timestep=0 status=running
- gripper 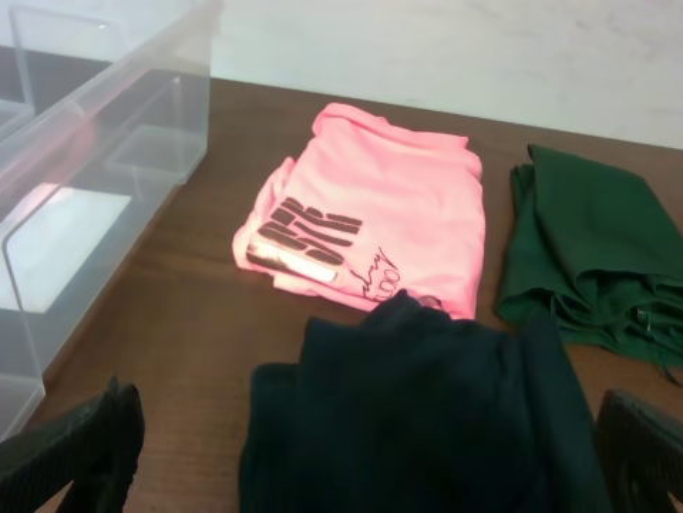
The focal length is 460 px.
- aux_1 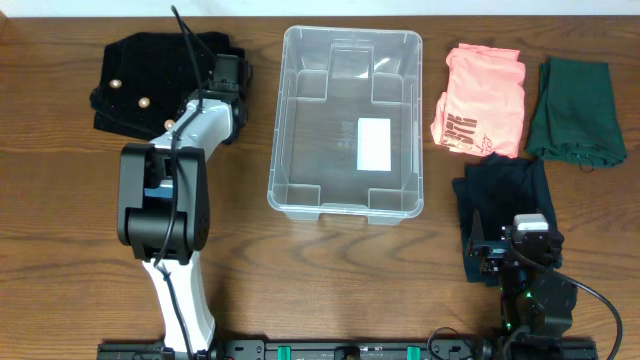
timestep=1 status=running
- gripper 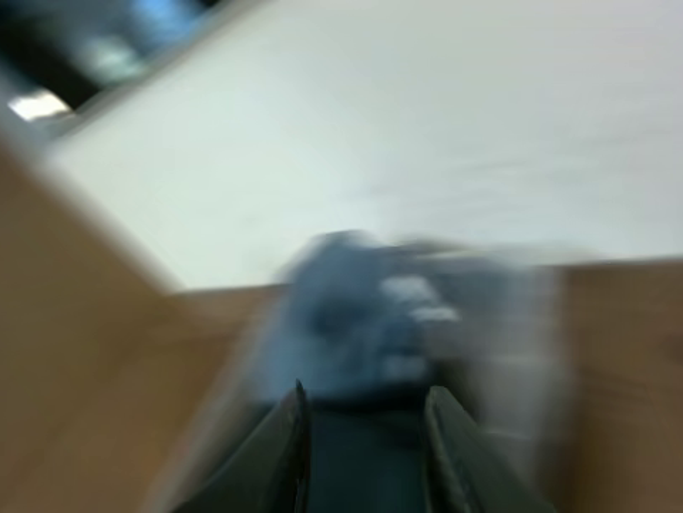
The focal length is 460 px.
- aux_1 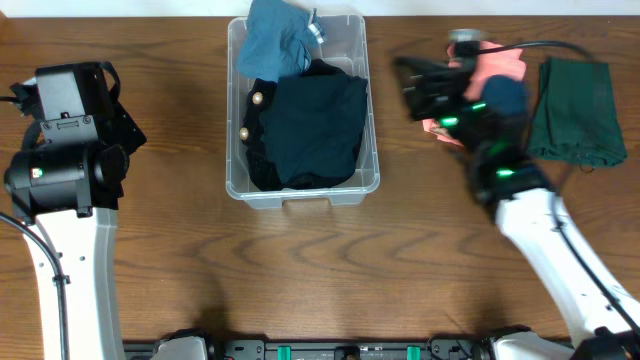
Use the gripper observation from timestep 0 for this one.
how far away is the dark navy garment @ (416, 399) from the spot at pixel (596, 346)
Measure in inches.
6.2
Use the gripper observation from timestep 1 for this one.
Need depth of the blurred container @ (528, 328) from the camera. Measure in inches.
17.6
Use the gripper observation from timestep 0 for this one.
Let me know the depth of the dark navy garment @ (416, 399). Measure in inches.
9.7
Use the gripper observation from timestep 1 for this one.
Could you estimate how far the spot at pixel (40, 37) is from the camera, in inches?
26.8
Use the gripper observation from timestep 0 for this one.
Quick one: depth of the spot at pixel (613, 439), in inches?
3.4
